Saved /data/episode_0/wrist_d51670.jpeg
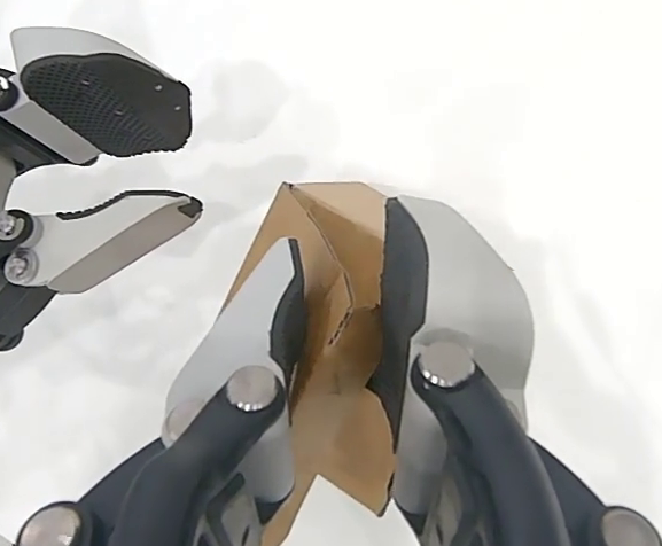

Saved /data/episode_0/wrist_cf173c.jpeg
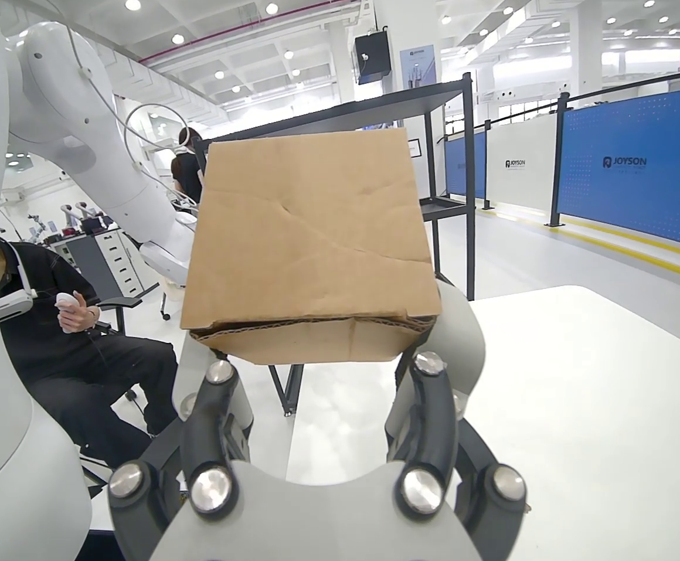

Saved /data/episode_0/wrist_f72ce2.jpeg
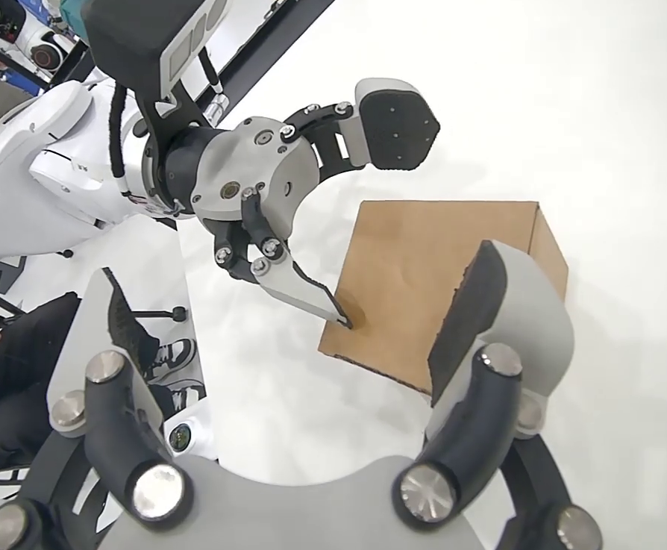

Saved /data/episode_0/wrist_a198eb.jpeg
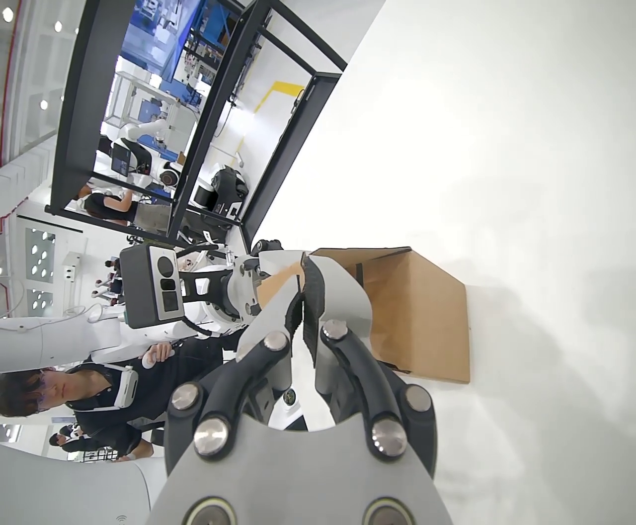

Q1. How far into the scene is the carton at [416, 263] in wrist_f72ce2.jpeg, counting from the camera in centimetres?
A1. Roughly 17.1 cm from the viewpoint.

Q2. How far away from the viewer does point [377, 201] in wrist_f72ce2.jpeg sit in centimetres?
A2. It's 19.2 cm away.

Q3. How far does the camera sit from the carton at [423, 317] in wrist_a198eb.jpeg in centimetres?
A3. Depth: 15.7 cm.

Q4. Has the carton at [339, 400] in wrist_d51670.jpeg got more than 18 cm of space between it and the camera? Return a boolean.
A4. false

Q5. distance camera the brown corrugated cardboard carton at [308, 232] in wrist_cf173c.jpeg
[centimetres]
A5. 9.2 cm or so.

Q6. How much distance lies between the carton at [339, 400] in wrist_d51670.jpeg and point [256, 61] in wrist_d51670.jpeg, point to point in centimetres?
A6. The distance is about 19.6 cm.

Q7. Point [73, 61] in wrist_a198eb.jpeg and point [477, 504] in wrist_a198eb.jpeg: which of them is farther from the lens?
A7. Point [73, 61] in wrist_a198eb.jpeg is the farther one.

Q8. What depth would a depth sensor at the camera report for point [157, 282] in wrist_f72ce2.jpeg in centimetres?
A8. Somewhere near 151.4 cm.

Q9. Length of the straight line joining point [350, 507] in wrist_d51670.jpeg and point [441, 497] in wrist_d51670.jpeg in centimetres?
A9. Somewhere around 21.3 cm.

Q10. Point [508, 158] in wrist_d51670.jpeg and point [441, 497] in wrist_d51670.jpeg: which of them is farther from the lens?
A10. That's point [508, 158] in wrist_d51670.jpeg.

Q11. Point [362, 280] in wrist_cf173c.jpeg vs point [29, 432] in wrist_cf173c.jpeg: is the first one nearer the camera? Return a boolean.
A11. true

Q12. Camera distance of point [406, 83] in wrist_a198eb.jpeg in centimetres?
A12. Roughly 30.6 cm from the viewpoint.

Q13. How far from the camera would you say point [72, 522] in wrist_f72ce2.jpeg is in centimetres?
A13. 6.9 cm from the camera.

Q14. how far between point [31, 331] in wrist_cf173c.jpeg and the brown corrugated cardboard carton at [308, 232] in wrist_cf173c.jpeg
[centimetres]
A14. It comes to 104.1 cm.

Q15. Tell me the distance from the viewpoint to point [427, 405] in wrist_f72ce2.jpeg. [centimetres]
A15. Maybe 22.7 cm.

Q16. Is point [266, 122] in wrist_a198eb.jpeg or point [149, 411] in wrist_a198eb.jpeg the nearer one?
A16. That would be point [149, 411] in wrist_a198eb.jpeg.

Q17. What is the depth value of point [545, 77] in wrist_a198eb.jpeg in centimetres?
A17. That's 17.8 cm.

